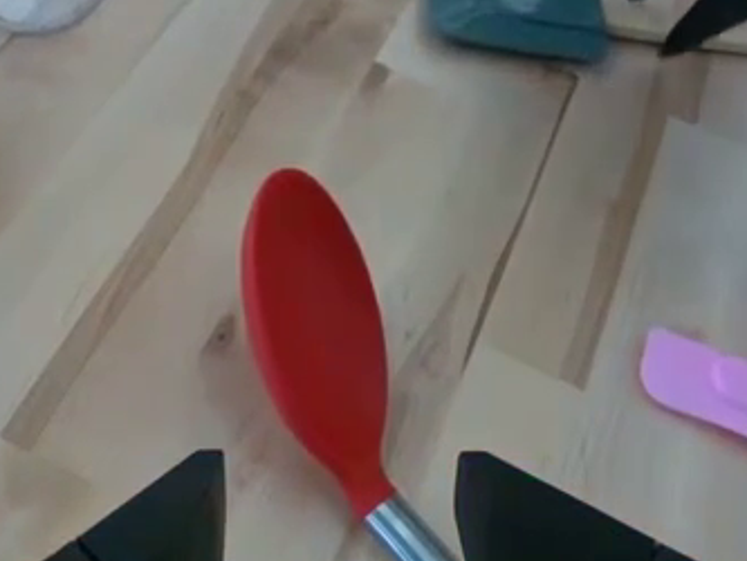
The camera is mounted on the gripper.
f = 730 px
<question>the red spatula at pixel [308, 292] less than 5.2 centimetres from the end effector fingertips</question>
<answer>no</answer>
